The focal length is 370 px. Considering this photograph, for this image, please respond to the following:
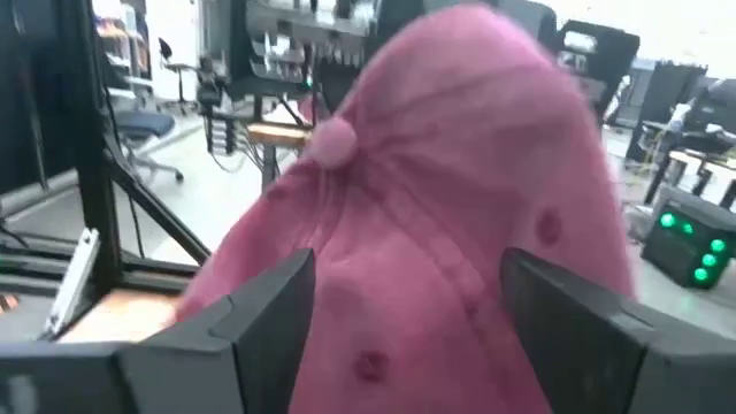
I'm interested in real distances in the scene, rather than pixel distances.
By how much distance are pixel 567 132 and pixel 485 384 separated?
71mm

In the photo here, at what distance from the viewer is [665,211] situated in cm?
281.9

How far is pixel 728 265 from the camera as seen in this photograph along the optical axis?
98.87 inches

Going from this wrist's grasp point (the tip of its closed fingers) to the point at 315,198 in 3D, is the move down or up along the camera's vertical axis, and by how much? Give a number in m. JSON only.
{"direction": "up", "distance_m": 0.021}

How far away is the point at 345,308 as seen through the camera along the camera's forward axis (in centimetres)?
10.5

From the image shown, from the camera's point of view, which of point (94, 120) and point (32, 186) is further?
point (32, 186)

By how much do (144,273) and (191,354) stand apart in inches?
28.36

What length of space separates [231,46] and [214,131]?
2.02 metres

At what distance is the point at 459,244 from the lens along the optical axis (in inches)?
4.17

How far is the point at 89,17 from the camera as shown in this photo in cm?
47.7

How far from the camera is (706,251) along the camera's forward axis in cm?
248.0

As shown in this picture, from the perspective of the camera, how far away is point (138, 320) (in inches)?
22.51

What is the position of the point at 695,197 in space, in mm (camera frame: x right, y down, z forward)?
(2502, -57, 2811)

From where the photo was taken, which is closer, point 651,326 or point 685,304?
point 651,326

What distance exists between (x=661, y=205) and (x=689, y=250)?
16.56 inches

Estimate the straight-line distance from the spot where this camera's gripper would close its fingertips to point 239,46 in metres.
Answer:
0.12

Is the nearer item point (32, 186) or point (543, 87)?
point (543, 87)

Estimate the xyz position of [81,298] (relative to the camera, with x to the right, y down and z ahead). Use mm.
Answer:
(-454, 149, 588)

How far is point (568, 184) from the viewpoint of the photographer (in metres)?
0.10

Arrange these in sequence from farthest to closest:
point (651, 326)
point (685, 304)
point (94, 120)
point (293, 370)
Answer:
point (685, 304), point (94, 120), point (293, 370), point (651, 326)

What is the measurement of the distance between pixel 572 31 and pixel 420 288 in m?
0.17

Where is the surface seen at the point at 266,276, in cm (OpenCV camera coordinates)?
(-2.2, 1.6, 8.2)

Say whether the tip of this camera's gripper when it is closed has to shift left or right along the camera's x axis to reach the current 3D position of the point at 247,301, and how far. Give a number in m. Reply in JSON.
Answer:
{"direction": "left", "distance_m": 0.033}

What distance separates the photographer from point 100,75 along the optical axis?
1.680 ft

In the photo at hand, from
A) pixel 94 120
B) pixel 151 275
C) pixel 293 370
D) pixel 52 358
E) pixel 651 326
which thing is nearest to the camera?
pixel 52 358

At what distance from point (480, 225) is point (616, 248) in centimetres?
3.3

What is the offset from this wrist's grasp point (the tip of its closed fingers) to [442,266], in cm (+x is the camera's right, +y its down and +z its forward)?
(1.1, -0.1, -0.4)
